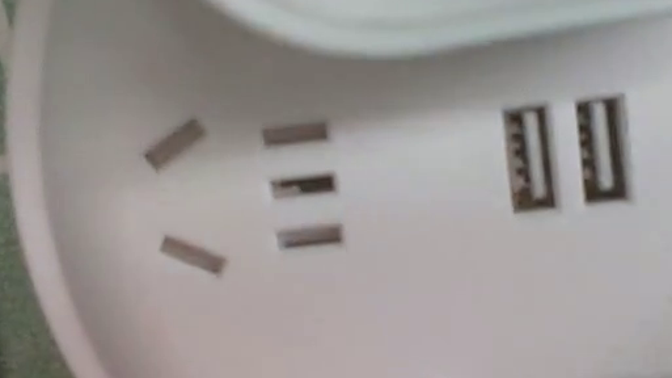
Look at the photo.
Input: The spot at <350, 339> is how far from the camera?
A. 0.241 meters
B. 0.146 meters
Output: B
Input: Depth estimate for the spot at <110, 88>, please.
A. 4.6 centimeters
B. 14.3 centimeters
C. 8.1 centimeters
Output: B
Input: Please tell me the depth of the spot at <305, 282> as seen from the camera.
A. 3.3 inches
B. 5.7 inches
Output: B
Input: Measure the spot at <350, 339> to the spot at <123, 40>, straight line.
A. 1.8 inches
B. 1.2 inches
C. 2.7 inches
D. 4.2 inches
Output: A
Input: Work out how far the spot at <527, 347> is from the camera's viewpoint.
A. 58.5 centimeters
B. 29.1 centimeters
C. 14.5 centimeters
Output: C
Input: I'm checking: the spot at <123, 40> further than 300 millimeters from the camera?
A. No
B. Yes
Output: A
